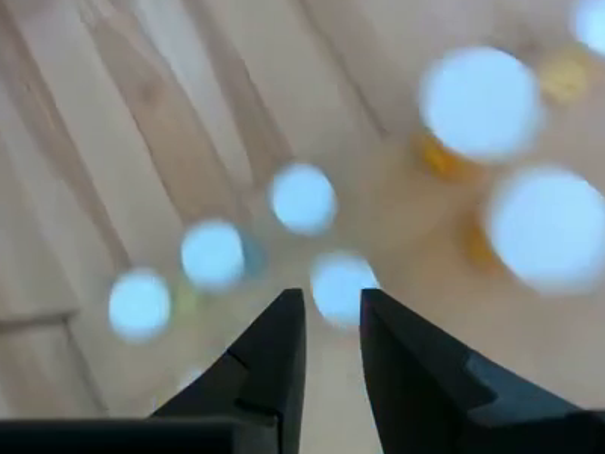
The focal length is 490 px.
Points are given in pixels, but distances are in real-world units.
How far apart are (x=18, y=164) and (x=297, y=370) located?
34.0cm

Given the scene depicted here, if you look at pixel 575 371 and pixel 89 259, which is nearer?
pixel 575 371

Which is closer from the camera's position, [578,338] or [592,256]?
[592,256]

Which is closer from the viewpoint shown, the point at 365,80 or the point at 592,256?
the point at 592,256

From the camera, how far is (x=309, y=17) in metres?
0.33

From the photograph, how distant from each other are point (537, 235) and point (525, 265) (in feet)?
0.04

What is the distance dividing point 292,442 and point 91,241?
0.29 meters

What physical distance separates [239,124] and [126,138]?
0.08m

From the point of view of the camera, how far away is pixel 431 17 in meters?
0.32

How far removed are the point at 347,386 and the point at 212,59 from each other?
0.747ft

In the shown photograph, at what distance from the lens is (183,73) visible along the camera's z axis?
33.6 cm

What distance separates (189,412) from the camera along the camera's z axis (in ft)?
0.19

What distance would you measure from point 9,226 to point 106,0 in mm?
175

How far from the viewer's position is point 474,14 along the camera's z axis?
31.5 centimetres

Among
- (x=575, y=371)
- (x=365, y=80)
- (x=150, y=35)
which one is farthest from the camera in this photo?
(x=150, y=35)

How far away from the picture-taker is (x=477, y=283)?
0.26 metres

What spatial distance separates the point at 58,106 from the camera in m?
0.35

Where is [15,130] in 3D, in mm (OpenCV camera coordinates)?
(-206, -69, 348)

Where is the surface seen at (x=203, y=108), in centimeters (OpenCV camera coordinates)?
(-6.7, -8.0, 33.2)

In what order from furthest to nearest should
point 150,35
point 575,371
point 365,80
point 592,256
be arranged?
point 150,35 → point 365,80 → point 575,371 → point 592,256

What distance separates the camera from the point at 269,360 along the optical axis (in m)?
0.07

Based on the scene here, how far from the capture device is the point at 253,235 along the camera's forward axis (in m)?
0.27

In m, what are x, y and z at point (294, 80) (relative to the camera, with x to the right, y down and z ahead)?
(-0.006, -0.096, 0.326)
